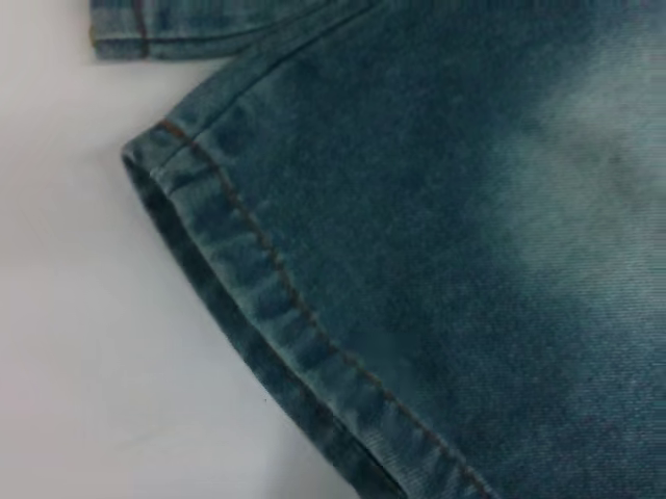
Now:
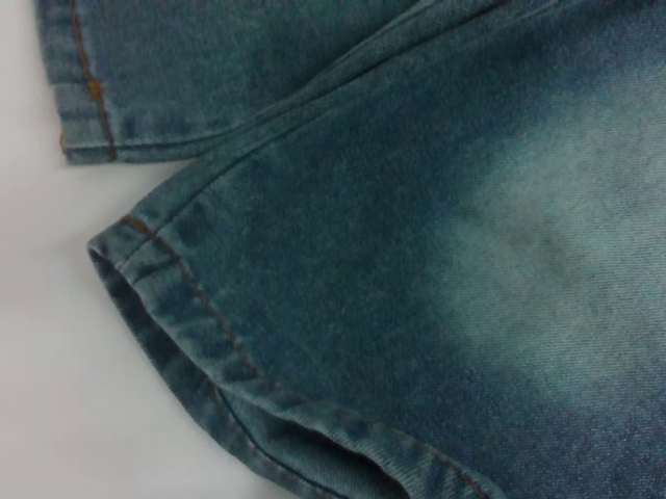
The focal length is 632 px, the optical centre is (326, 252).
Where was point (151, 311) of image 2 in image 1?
[187, 225]
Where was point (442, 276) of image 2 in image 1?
[498, 195]
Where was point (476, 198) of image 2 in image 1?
[540, 110]
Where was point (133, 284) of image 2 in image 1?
[169, 194]
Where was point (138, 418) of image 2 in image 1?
[171, 334]
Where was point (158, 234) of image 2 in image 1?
[196, 140]
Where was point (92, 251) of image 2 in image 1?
[125, 157]
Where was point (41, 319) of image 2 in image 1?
[69, 229]
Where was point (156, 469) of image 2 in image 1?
[189, 387]
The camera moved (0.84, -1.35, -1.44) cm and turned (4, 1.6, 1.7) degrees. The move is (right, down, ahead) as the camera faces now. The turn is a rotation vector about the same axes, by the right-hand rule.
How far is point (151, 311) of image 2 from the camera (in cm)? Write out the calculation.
Match in image 1: (187, 225)
Lens distortion: small
Corrected for the turn = (187, 225) rotated by (-4, -1.6, -1.7) degrees = (168, 274)
Parallax in y = 274 - 311 = -37 px
Pixels from centre = 274 - 252 = 22 px
Depth = (focal length * move down - pixels from centre * move ahead) / parallax = (632 * (-1.35) - 22 * (-1.44)) / (-37) = (-853.2 - (-31.68)) / (-37) = -821.52 / (-37) = 22.2 cm
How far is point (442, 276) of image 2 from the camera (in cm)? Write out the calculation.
Match in image 1: (498, 195)
Lens distortion: small
Corrected for the turn = (498, 195) rotated by (-4, -1.6, -1.7) degrees = (477, 235)
Parallax in y = 235 - 276 = -41 px
Pixels from centre = 235 - 252 = -17 px
Depth = (focal length * move down - pixels from centre * move ahead) / parallax = (632 * (-1.35) - (-17) * (-1.44)) / (-41) = (-853.2 - 24.48) / (-41) = -877.68 / (-41) = 21.4 cm
